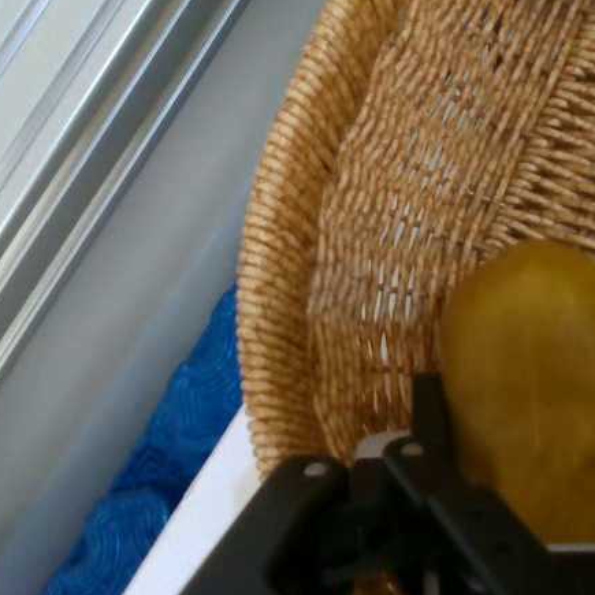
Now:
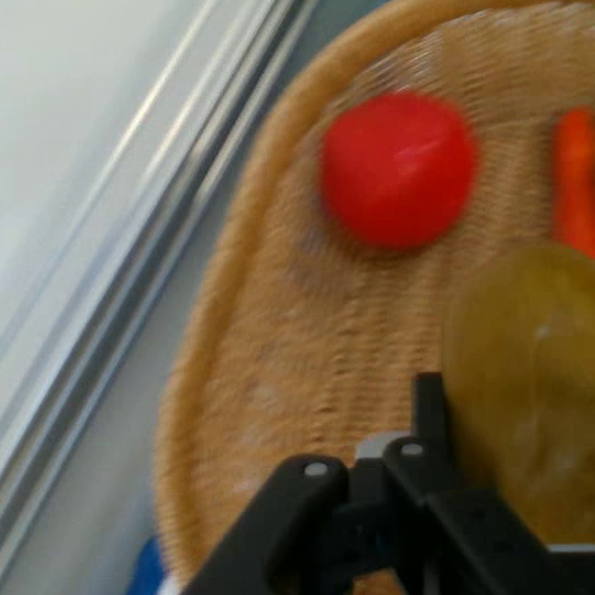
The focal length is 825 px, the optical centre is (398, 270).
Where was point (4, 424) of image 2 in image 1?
[36, 129]
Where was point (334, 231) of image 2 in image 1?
out of view
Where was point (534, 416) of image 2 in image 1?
moved
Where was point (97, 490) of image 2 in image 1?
[171, 224]
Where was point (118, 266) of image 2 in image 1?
out of view
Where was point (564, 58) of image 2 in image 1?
out of view
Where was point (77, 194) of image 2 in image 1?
out of view
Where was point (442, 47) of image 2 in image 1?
out of view
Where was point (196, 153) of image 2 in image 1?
out of view
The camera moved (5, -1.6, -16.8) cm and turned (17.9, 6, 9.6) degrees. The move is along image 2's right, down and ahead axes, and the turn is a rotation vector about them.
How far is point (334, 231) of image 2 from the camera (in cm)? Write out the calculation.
In image 1: out of view, so can't triangulate
Depth ≈ 43.3 cm
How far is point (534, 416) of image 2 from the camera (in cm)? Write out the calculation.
In image 1: it moved, so can't triangulate
Depth ≈ 15.8 cm
